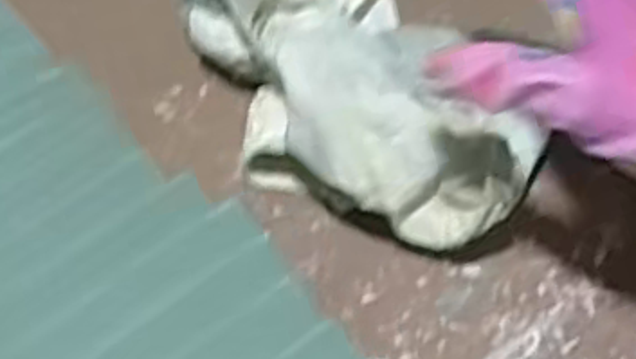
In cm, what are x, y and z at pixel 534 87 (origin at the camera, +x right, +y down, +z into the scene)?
(7.4, -3.2, 36.7)

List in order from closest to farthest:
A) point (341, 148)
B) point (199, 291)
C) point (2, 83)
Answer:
1. point (199, 291)
2. point (2, 83)
3. point (341, 148)

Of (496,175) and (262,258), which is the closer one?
(262,258)

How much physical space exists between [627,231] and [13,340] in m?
0.27

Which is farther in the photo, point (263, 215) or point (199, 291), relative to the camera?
point (263, 215)

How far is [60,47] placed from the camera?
1.813 ft

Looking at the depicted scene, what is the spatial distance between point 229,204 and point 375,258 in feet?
0.41

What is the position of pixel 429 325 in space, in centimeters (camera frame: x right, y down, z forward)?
(4.8, 6.2, 45.3)

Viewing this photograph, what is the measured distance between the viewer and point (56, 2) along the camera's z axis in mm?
566

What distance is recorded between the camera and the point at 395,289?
1.526 ft

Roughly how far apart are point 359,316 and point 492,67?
0.13 metres

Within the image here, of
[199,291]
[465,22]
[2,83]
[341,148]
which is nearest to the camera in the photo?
[199,291]

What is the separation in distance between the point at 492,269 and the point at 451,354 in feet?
0.15

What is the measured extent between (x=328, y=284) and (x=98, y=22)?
7.72 inches

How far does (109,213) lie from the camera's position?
0.37 m

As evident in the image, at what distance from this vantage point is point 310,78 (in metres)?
0.46

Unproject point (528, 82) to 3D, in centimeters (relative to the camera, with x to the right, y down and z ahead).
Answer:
(7.3, -3.4, 36.8)

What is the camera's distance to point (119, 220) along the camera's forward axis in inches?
14.58

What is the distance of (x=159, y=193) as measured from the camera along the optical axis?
0.38 metres

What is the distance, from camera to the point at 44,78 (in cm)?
40.9

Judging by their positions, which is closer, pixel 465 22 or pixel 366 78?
pixel 366 78

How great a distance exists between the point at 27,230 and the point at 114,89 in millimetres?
181

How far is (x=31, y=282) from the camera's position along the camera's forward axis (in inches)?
14.18
